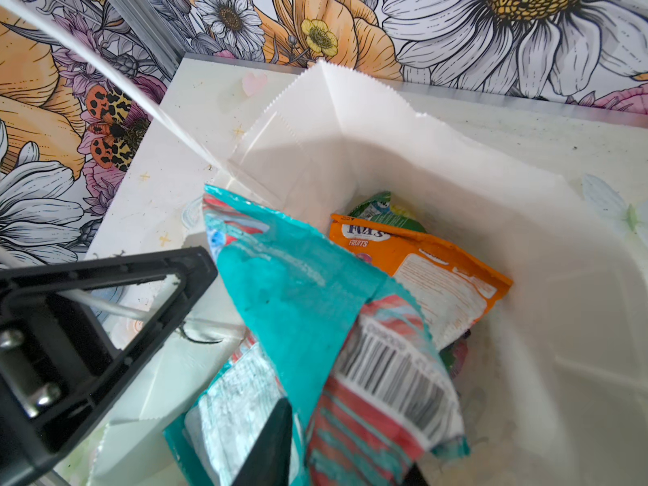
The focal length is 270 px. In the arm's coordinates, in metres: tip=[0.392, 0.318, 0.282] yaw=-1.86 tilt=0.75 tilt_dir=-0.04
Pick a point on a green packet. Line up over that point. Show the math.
Green packet: at (379, 209)
Where the gripper would land: (377, 353)
Offset right in the picture ≈ 0.015 m
Offset up in the picture ≈ 0.121 m
Picture right, in the arm's axes = (cos(yaw), sin(yaw)) = (cos(-1.86), sin(-1.86)) = (-0.285, -0.958)
Picture up, in the arm's axes = (-sin(yaw), cos(yaw)) = (0.958, -0.285)
Move = offset right * picture right + offset up * picture up = 0.015 * (-0.285, -0.958) + 0.121 * (0.958, -0.285) = (0.112, -0.049) m
Target = tip + move = (0.392, 0.318) + (0.112, -0.049) = (0.504, 0.269) m
Length of the move = sqrt(0.112^2 + (-0.049)^2) = 0.122 m
Lined up before moving (within 0.02 m)? 0.122 >= 0.02, so no
